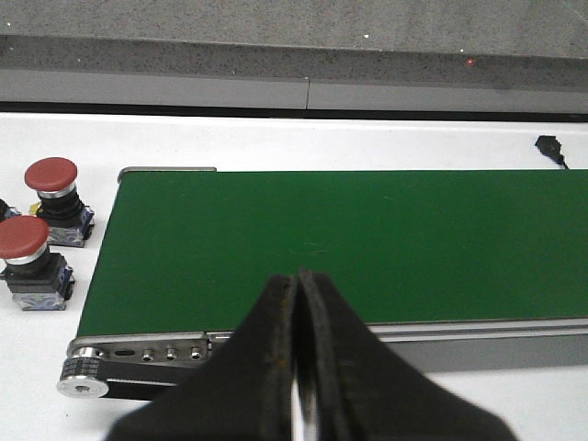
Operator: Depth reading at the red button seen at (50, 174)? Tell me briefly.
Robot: The red button seen at (50, 174) sits about 14.2 inches away.
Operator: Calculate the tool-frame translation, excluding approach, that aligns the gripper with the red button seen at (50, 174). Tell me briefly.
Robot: Shift 7.4 inches to the left and 1.3 inches down.
